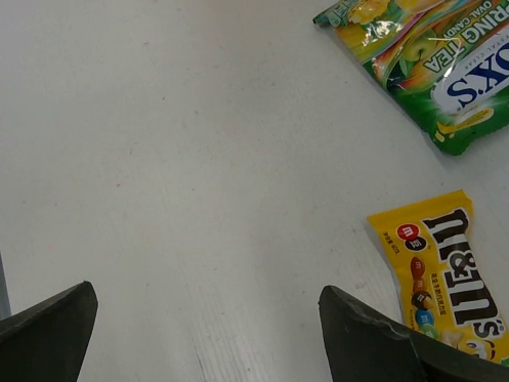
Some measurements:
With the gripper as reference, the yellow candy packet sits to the right.
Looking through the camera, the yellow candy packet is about 243 millimetres away.
